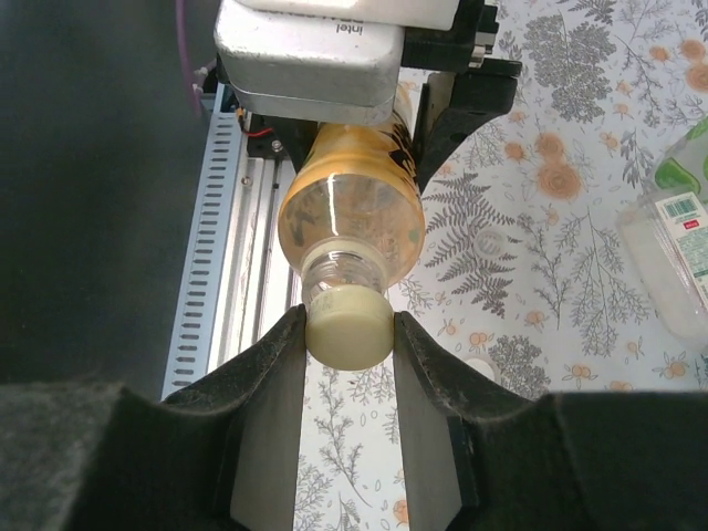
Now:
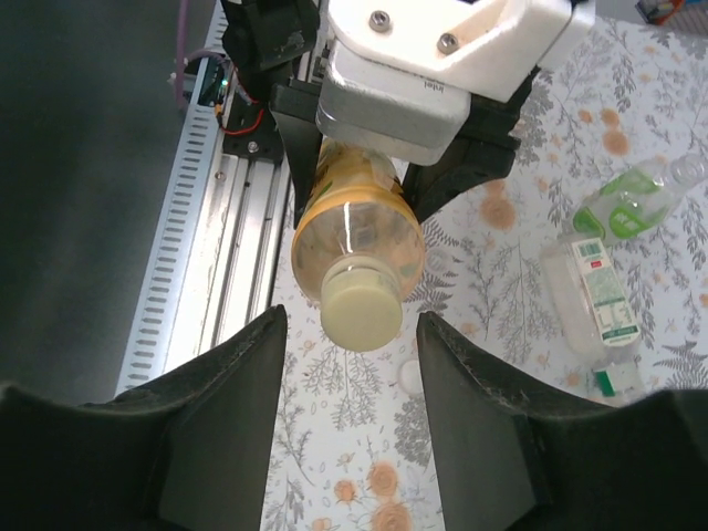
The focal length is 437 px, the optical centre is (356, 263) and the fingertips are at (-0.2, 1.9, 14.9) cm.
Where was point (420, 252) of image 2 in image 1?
[419, 228]
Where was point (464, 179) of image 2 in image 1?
[464, 121]
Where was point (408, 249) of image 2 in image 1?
[403, 226]
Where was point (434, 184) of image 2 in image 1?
[433, 129]
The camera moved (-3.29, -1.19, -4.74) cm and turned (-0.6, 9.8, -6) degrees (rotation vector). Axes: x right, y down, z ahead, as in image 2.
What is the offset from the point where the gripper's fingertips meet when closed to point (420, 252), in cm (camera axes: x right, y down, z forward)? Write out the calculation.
Match in image 1: (419, 228)
Lens distortion: small
With the camera's turn undone = (419, 228) rotated by (0.6, -9.8, 6) degrees = (347, 227)
Disparity in x = 347 - 420 = -73 px
Pixels from centre = 347 - 356 = -9 px
Depth = (focal length × move right - pixels from centre × move ahead) / disparity = (437 × (-3.29) - (-9) × (-4.74)) / (-73) = (-1437.73 - 42.66) / (-73) = -1480.39 / (-73) = 20.3 cm
Right of the camera = (x - centre x) × depth / focal length = (420 - 356) × 20.3 / 437 = 3.0 cm
Down from the camera = (y - centre y) × depth / focal length = (252 - 263) × 20.3 / 437 = -0.5 cm
From the fingertips = (right, down, depth) - fingertips = (3.0, -0.5, 20.3) - (-0.2, 1.9, 14.9) = (3.2, -2.4, 5.4) cm
Between the fingers? no
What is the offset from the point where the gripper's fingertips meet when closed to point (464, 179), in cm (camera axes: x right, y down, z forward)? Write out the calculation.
Match in image 1: (464, 121)
Lens distortion: small
With the camera's turn undone = (464, 121) rotated by (0.6, -9.8, 6) degrees = (401, 128)
Disparity in x = 401 - 464 = -63 px
Pixels from centre = 401 - 356 = 45 px
Depth = (focal length × move right - pixels from centre × move ahead) / disparity = (437 × (-3.29) - 45 × (-4.74)) / (-63) = (-1437.73 - (-213.3)) / (-63) = -1224.43 / (-63) = 19.4 cm
Right of the camera = (x - centre x) × depth / focal length = (464 - 356) × 19.4 / 437 = 4.8 cm
Down from the camera = (y - centre y) × depth / focal length = (179 - 263) × 19.4 / 437 = -3.7 cm
From the fingertips = (right, down, depth) - fingertips = (4.8, -3.7, 19.4) - (-0.2, 1.9, 14.9) = (5.0, -5.6, 4.5) cm
Between the fingers? no
